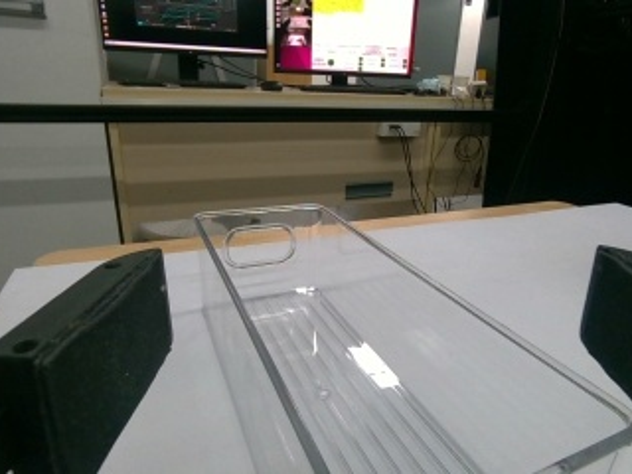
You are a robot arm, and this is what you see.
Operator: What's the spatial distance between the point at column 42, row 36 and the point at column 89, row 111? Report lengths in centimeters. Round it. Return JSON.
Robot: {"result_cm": 35}
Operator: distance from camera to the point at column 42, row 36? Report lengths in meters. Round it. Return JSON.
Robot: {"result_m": 1.15}
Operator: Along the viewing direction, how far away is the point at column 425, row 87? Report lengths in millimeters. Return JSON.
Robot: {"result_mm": 1859}
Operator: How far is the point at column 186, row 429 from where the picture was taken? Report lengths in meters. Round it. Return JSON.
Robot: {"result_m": 0.22}
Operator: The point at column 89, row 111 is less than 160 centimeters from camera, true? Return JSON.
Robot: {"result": true}
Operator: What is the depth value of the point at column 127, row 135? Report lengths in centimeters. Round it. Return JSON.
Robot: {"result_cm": 133}
